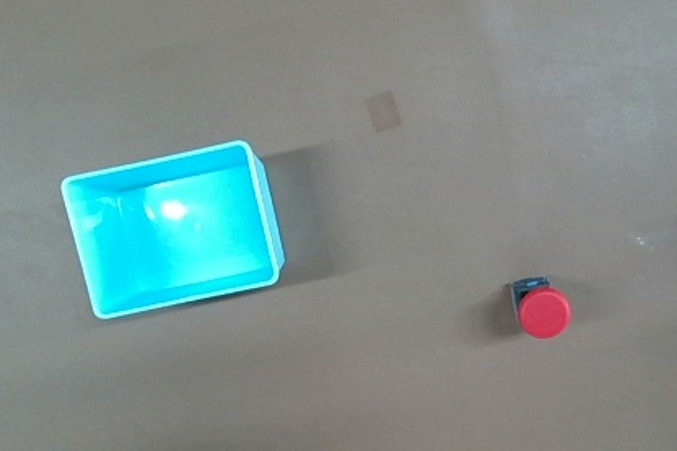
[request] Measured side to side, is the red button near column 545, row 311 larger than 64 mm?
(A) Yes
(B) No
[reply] (B) No
